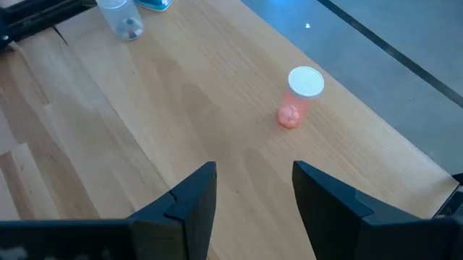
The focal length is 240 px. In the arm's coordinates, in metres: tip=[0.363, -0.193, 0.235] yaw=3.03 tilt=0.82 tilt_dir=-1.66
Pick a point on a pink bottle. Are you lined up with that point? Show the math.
Pink bottle: at (306, 82)
Spot straight below the gripper: (251, 204)
Error right in the picture: about 0.039 m
Error up in the picture: about 0.076 m
Picture right, in the arm's axes = (cos(yaw), sin(yaw)) = (cos(3.03), sin(3.03)) = (-0.994, 0.111)
Picture up, in the arm's axes = (-sin(yaw), cos(yaw)) = (-0.111, -0.994)
Move = error right * picture right + error up * picture up = 0.039 * (-0.994, 0.111) + 0.076 * (-0.111, -0.994) = (-0.047, -0.071) m
New position = tip + move = (0.363, -0.193) + (-0.047, -0.071) = (0.316, -0.264) m
Length of the move = sqrt((-0.047)^2 + (-0.071)^2) = 0.085 m
Lined up (within 0.02 m)? 0.085 >= 0.02, so no
